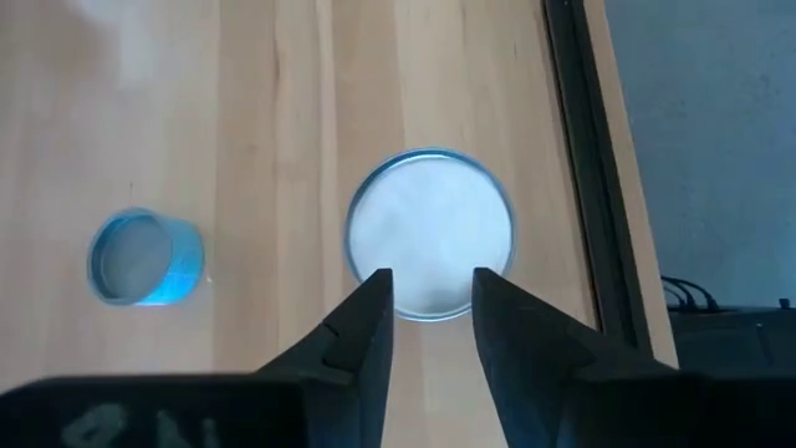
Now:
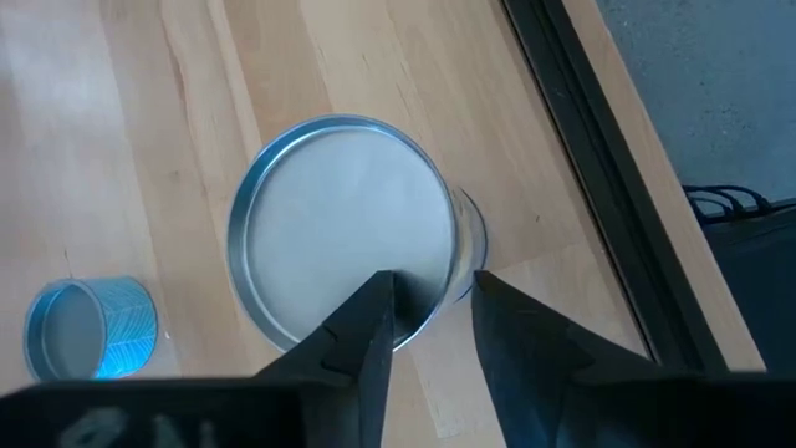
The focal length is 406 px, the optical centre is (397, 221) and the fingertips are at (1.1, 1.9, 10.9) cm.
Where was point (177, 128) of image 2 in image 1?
[264, 112]
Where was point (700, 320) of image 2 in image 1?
[649, 348]
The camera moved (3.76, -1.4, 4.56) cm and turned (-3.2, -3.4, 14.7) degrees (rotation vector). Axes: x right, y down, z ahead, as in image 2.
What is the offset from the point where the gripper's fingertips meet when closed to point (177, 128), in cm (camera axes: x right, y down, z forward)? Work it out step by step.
Match in image 1: (264, 112)
Lens distortion: small
Corrected for the turn = (264, 112) rotated by (3.2, 3.4, -14.7) degrees = (262, 124)
Parallax in x = 262 − 177 = 85 px
Pixels from centre = 262 − 397 = -135 px
Depth = (focal length × move right − pixels from centre × move ahead) / parallax = (406 × 3.76 − (-135) × 4.56) / 85 = (1526.56 − (-615.6)) / 85 = 2142.16 / 85 = 25.2 cm
Right of the camera ≈ -13.8 cm
Down from the camera ≈ -5.8 cm
From the fingertips = (right, down, depth) − fingertips = (-13.8, -5.8, 25.2) − (1.1, 1.9, 10.9) = (-14.9, -7.7, 14.3) cm
Between the fingers? no
